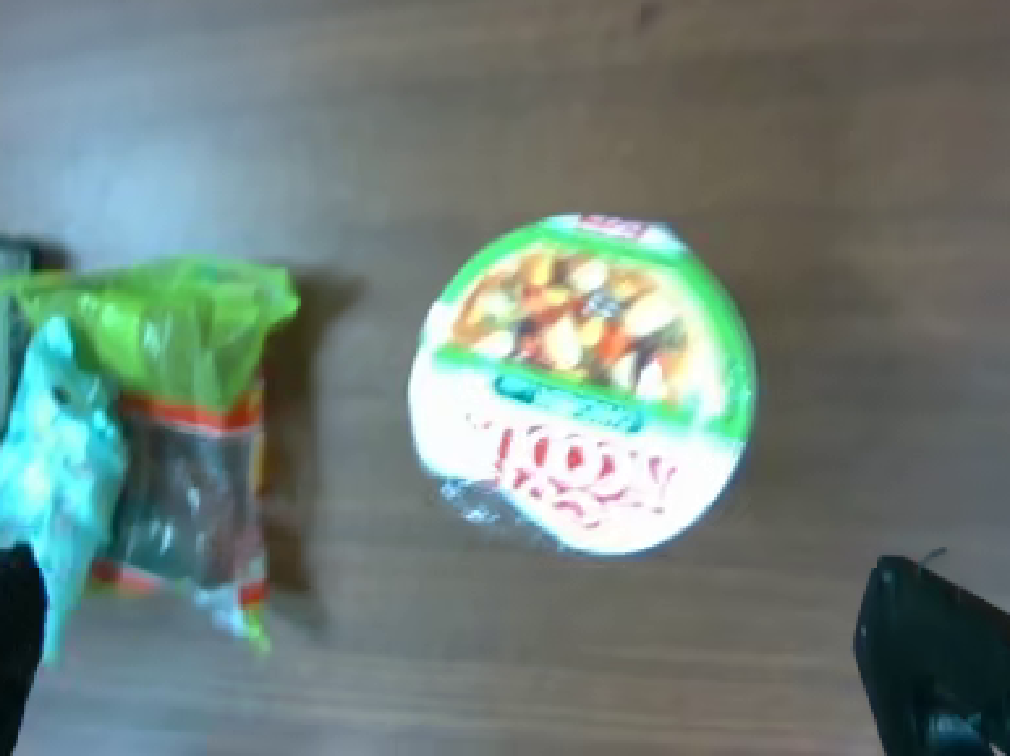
**Question:** For a two-finger grasp, how wide is the noodle cup at <584, 378>?
(A) 4.9 centimeters
(B) 18.3 centimeters
(C) 9.4 centimeters
**Answer:** (C) 9.4 centimeters

